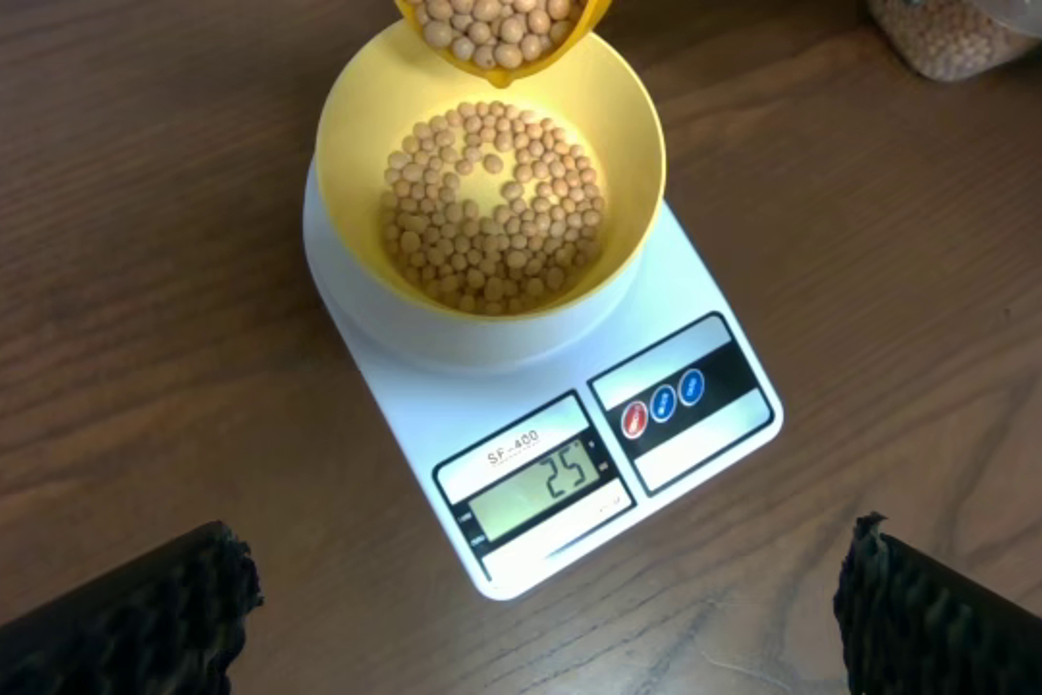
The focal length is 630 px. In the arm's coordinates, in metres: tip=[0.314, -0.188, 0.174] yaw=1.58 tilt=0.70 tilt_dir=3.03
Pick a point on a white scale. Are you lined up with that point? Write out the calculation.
White scale: at (556, 444)
Spot straight below the gripper: (509, 528)
Error right in the picture ≈ 0.018 m
Error up in the picture ≈ 0.033 m
Picture right, in the arm's axes = (cos(yaw), sin(yaw)) = (cos(1.58), sin(1.58)) = (-0.009, 1.000)
Picture up, in the arm's axes = (-sin(yaw), cos(yaw)) = (-1.000, -0.009)
Move = error right × picture right + error up × picture up = 0.018 × (-0.009, 1.000) + 0.033 × (-1.000, -0.009) = (-0.033, 0.018) m
Goal = tip + move = (0.314, -0.188) + (-0.033, 0.018) = (0.281, -0.170) m
Distance to move = √((-0.033)² + 0.018²) = 0.038 m
Lined up (within 0.02 m)? 0.038 ≥ 0.02, so no
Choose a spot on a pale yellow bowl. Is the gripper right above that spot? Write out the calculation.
Pale yellow bowl: at (398, 87)
Spot straight below the gripper: (509, 528)
Error right in the picture ≈ -0.048 m
Error up in the picture ≈ 0.160 m
Picture right, in the arm's axes = (cos(yaw), sin(yaw)) = (cos(1.58), sin(1.58)) = (-0.009, 1.000)
Picture up, in the arm's axes = (-sin(yaw), cos(yaw)) = (-1.000, -0.009)
Move = error right × picture right + error up × picture up = -0.048 × (-0.009, 1.000) + 0.160 × (-1.000, -0.009) = (-0.160, -0.049) m
Goal = tip + move = (0.314, -0.188) + (-0.160, -0.049) = (0.154, -0.237) m
Distance to move = √((-0.160)² + (-0.049)²) = 0.167 m
Lined up (within 0.02 m)? 0.167 ≥ 0.02, so no
